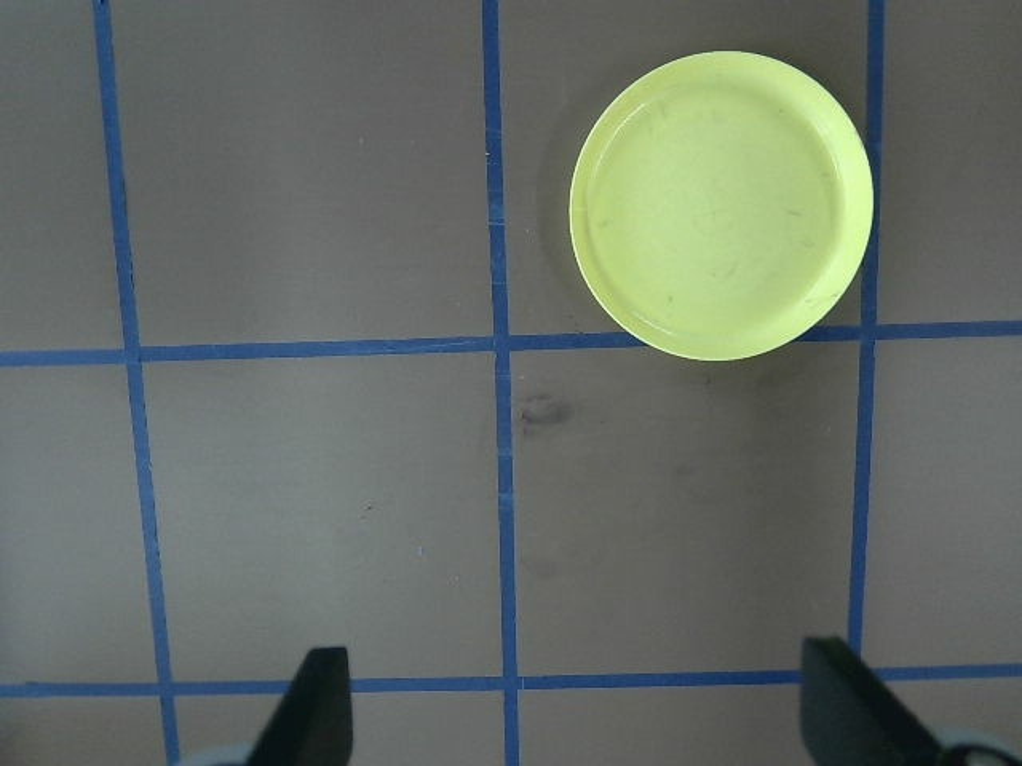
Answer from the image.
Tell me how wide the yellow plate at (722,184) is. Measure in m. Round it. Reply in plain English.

In reality, the yellow plate at (722,184) is 0.19 metres wide.

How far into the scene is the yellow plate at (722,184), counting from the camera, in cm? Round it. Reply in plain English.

In this image, the depth of the yellow plate at (722,184) is roughly 46 centimetres.

